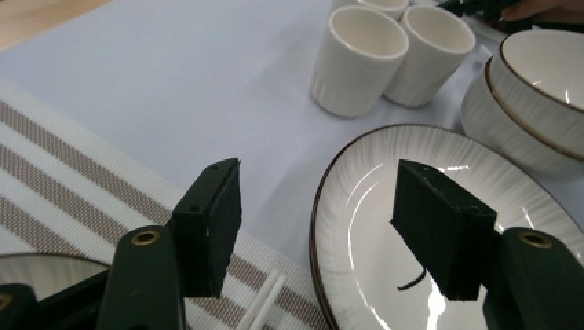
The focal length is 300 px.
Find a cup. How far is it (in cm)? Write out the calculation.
Position in the image: (342, 88)
Endpoints: (320, 50), (392, 74)
Size in pixels = sqrt((392 - 320)**2 + (74 - 50)**2) = 76 px
Real size ~ 5.6 cm
Distance from the camera = focal length * real size / size in pixels = 300 * 5.6 / 76 = 22.1 cm
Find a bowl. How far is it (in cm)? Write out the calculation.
Position in the image: (489, 125)
Endpoints: (469, 87), (553, 177)
Size in pixels = sqrt((553 - 469)**2 + (177 - 87)**2) = 123 px
Real size ~ 8.6 cm
Distance from the camera = focal length * real size / size in pixels = 300 * 8.6 / 123 = 21.0 cm
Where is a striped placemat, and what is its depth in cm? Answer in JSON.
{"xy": [81, 195], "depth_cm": 18.1}
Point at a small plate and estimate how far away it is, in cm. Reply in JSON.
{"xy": [364, 264], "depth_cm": 17.7}
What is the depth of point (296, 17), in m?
0.332
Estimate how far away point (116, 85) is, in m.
0.232
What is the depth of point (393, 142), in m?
0.210
